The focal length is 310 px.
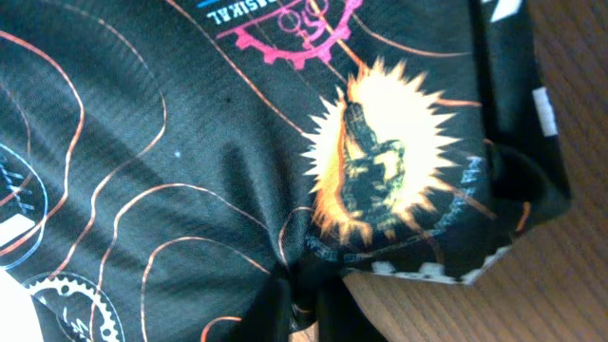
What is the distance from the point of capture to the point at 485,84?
9.0cm

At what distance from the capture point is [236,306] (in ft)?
0.377

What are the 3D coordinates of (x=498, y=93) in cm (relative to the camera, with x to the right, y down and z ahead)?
(5.8, -2.2, 9.0)

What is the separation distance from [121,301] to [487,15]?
0.525ft

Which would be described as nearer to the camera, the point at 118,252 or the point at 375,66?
the point at 375,66

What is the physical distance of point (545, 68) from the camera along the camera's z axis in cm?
8.6

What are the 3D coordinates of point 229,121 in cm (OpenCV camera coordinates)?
(-2.3, -1.6, 10.0)

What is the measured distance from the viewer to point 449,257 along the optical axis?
100 millimetres

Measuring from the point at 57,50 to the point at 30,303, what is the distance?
4.17 inches

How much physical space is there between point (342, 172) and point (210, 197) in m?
0.046

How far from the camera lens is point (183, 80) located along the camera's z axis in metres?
0.100

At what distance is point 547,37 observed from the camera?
0.277 ft

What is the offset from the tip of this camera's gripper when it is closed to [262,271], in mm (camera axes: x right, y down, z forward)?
(-14, 1, 15)

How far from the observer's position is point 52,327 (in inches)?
5.18

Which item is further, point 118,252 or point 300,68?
point 118,252

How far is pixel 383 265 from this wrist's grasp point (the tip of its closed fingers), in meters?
0.029

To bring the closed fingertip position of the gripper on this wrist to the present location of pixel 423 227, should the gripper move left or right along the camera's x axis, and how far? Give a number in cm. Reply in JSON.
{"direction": "right", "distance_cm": 4.0}

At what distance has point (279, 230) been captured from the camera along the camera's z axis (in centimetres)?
10.5

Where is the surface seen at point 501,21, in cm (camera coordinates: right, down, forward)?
(5.6, -4.1, 8.5)

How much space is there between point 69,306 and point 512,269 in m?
0.167

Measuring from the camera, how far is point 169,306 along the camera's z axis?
0.118 metres

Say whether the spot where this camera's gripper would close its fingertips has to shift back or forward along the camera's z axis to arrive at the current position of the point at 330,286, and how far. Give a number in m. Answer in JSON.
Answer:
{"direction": "back", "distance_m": 0.019}

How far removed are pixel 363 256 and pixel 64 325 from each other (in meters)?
0.129

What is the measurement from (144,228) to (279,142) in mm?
60
